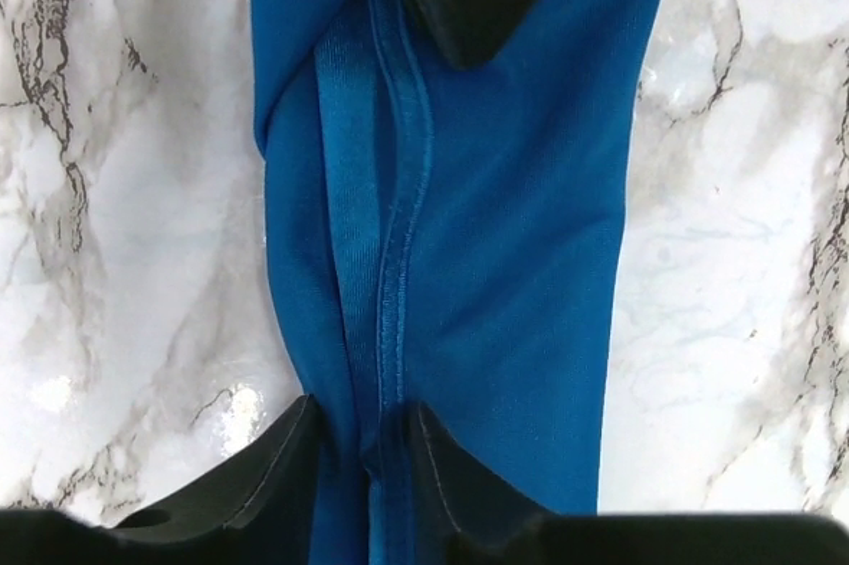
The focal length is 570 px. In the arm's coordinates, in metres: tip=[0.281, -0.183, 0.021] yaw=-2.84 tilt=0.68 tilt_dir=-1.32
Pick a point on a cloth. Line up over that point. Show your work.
Cloth: at (448, 203)
Where the gripper would land: (368, 413)
Error right in the image ≈ 0.021 m
Error up in the image ≈ 0.054 m
Image right, in the arm's axes = (cos(yaw), sin(yaw)) = (cos(-2.84), sin(-2.84)) = (-0.955, -0.297)
Image up, in the arm's axes = (-sin(yaw), cos(yaw)) = (0.297, -0.955)
Move = error right · image right + error up · image up = 0.021 · (-0.955, -0.297) + 0.054 · (0.297, -0.955) = (-0.004, -0.058) m
Goal = tip + move = (0.281, -0.183) + (-0.004, -0.058) = (0.277, -0.241) m
Distance to move = √((-0.004)² + (-0.058)²) = 0.058 m
Lined up before the move (within 0.02 m)? 0.058 ≥ 0.02, so no
